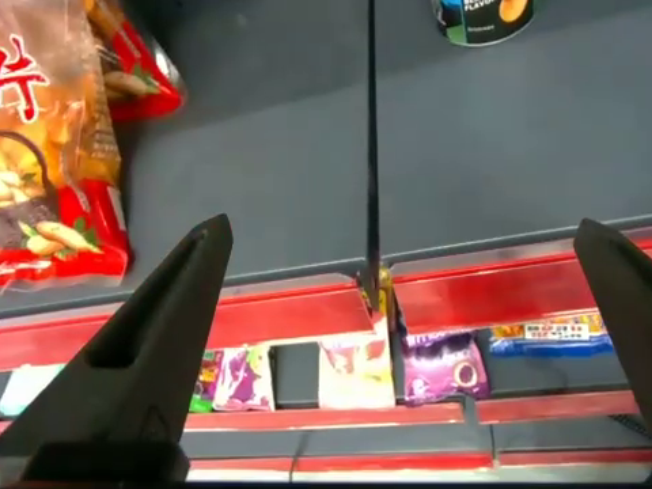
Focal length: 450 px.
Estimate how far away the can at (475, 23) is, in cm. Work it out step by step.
Real size ~ 5.5 cm
Edge pixels: (438, 23), (527, 23)
Apparent size = 527 - 438 = 89 px
Depth = focal length * real size / apparent size = 450 * 5.5 / 89 = 27.8 cm
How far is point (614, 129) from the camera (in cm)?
22.8
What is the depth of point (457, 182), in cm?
24.3
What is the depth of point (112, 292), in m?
0.281
